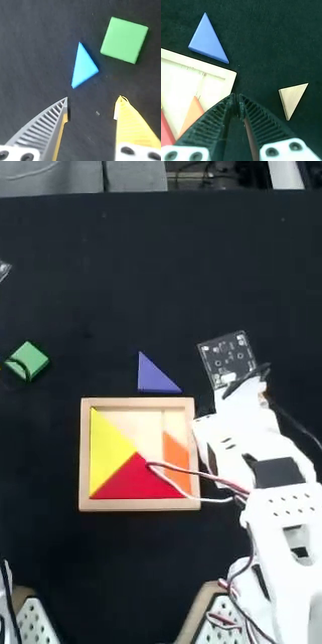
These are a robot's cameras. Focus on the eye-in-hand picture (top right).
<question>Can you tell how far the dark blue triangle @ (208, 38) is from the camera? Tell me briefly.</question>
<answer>The camera is separated from the dark blue triangle @ (208, 38) by 0.173m.</answer>
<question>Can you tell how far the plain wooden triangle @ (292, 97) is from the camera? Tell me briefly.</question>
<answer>The camera is separated from the plain wooden triangle @ (292, 97) by 0.163m.</answer>
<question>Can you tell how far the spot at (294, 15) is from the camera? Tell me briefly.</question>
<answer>The camera is separated from the spot at (294, 15) by 0.194m.</answer>
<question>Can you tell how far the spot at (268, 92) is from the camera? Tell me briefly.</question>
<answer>The camera is separated from the spot at (268, 92) by 0.171m.</answer>
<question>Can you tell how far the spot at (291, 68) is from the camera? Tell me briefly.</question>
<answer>The camera is separated from the spot at (291, 68) by 0.179m.</answer>
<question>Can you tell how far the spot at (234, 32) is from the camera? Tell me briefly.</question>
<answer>The camera is separated from the spot at (234, 32) by 0.184m.</answer>
